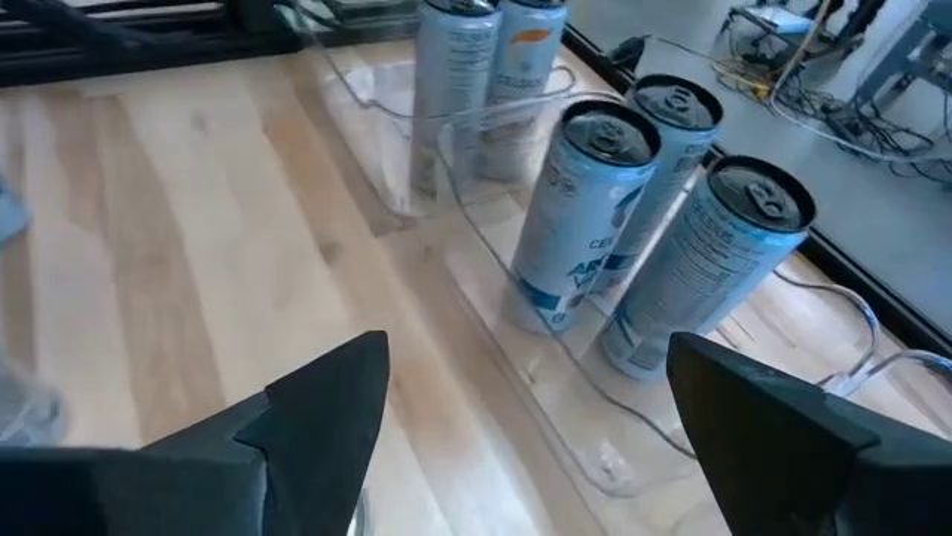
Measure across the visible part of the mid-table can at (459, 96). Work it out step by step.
True size ≈ 5.1 cm
Edge pixels: (415, 91), (484, 99)
Apparent size = sqrt((484 - 415)^2 + (99 - 91)^2) = 69 px
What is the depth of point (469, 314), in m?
0.355
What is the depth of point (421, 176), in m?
0.414
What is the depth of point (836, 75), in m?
2.706
